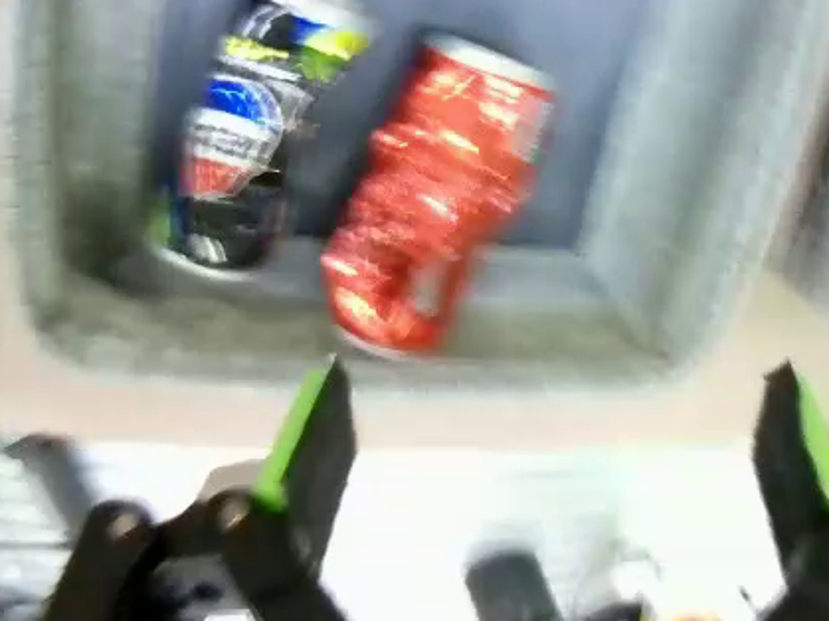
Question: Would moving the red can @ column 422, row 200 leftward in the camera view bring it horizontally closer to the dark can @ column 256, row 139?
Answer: yes

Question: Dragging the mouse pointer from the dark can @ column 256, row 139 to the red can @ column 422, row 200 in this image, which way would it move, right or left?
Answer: right

